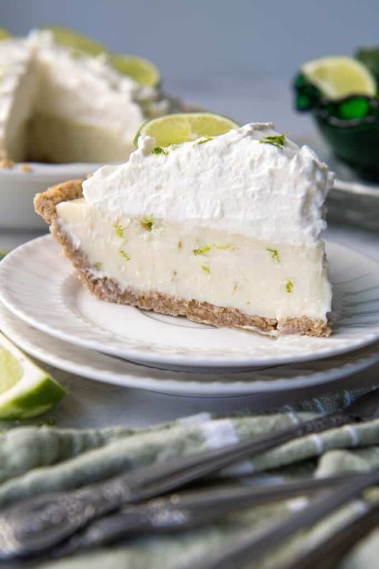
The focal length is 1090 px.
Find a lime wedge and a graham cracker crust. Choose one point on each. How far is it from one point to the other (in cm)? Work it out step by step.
Lime wedge: pixel (185, 127), depth ≈ 44.6 cm
Graham cracker crust: pixel (157, 298), depth ≈ 42.8 cm
Difference across the image ≈ 7.0 cm
Depth difference = 44.6 − 42.8 = 1.8 cm
Straight-line distance = √(difference across the image² + depth difference²) = √(7.0² + 1.8²) = 7.2 cm
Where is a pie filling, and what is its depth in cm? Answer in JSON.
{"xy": [200, 262], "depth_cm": 41.7}
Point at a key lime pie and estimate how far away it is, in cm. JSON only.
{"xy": [203, 227], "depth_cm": 41.0}
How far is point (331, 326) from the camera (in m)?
0.400
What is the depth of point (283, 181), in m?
0.390
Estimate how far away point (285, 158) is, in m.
0.391
